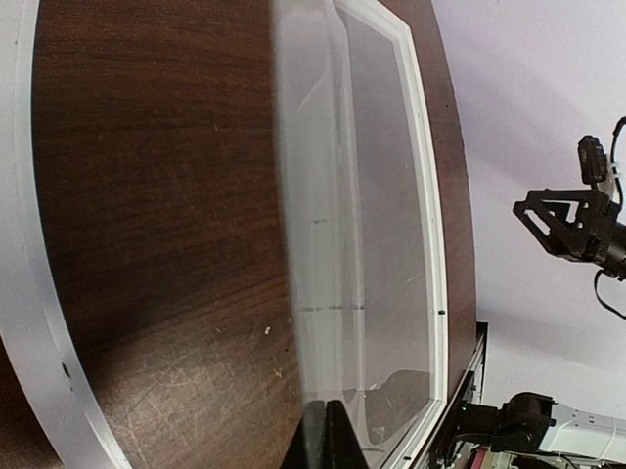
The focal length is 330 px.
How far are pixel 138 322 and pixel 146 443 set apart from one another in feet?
0.162

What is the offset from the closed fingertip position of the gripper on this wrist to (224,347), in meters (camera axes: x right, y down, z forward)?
(-0.043, -0.008, 0.040)

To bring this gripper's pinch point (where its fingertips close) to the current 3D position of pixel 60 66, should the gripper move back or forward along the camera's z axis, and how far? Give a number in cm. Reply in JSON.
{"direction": "back", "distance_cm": 1.7}

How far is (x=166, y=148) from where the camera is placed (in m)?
0.113

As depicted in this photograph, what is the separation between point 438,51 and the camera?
0.416 m

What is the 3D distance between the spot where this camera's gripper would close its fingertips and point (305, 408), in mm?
92

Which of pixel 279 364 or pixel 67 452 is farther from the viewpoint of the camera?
pixel 279 364

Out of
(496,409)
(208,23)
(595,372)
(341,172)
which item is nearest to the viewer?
(208,23)

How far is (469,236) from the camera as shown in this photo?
47.5 cm

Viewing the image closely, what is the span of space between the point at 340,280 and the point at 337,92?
0.409 ft

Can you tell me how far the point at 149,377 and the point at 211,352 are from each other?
1.18 inches

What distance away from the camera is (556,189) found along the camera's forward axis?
1.498 ft

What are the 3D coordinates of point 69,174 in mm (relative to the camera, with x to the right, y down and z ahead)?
(-82, -23, 84)

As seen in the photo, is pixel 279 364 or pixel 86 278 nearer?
pixel 86 278

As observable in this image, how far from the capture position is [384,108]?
0.256 meters

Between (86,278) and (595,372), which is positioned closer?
(86,278)

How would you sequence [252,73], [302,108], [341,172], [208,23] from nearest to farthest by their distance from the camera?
[208,23] < [252,73] < [302,108] < [341,172]

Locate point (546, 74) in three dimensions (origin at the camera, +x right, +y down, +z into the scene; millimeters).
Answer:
(376, -284, 412)

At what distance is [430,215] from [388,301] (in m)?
0.114

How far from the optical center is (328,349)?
0.192m

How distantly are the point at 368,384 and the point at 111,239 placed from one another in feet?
0.662

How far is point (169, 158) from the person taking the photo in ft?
0.375

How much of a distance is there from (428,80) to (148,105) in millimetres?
358

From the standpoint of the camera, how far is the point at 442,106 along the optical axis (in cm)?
39.7

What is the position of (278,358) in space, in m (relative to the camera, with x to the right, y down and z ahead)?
(-0.022, 0.057, 0.158)

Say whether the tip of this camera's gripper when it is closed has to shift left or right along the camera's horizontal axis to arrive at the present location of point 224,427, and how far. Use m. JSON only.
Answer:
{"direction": "left", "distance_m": 0.045}

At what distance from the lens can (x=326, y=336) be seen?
191 mm
